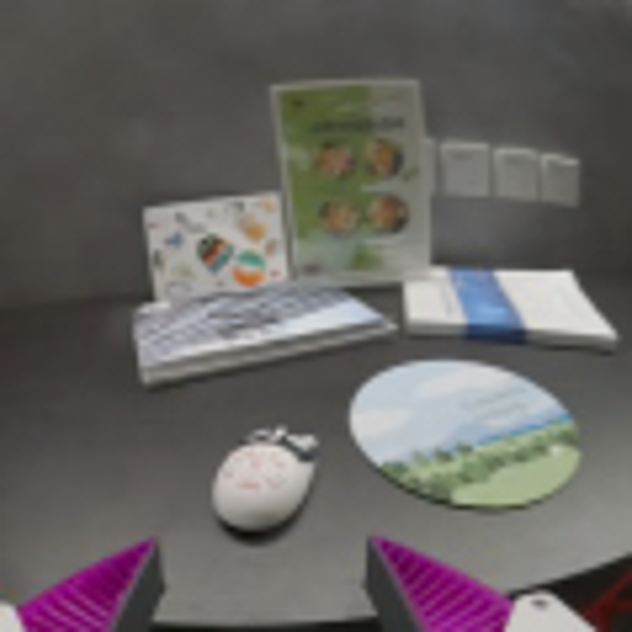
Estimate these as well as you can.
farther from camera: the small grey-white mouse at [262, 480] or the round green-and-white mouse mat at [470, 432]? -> round green-and-white mouse mat
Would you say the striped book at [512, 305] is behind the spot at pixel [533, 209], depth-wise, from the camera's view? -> Nope.
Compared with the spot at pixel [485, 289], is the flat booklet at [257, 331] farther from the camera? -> Nope.
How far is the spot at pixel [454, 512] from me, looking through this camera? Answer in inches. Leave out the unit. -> 11.8
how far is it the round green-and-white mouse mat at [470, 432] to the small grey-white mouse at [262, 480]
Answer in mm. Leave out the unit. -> 195
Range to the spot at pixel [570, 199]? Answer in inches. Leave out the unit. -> 30.5
